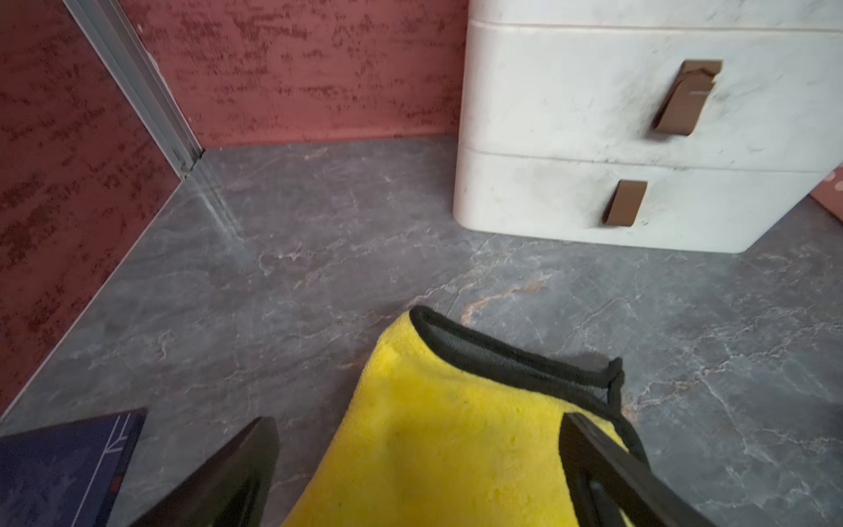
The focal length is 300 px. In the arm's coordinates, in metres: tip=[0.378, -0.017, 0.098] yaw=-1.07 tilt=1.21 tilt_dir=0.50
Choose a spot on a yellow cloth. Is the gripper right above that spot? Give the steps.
Yellow cloth: pixel (433, 433)
Spot straight below the gripper: (420, 469)
Offset right in the image ~ 0.007 m
Offset up in the image ~ 0.015 m
Image right, in the arm's axes = (cos(yaw), sin(yaw)) = (cos(-1.07), sin(-1.07)) = (0.480, -0.877)
Image up, in the arm's axes = (-sin(yaw), cos(yaw)) = (0.877, 0.480)
Move = offset right * image right + offset up * image up = 0.007 * (0.480, -0.877) + 0.015 * (0.877, 0.480) = (0.017, 0.001) m
Target = tip + move = (0.378, -0.017) + (0.017, 0.001) = (0.395, -0.016) m
Distance to move = sqrt(0.017**2 + 0.001**2) = 0.017 m
Lined up (within 0.02 m)? 0.017 < 0.02, so yes
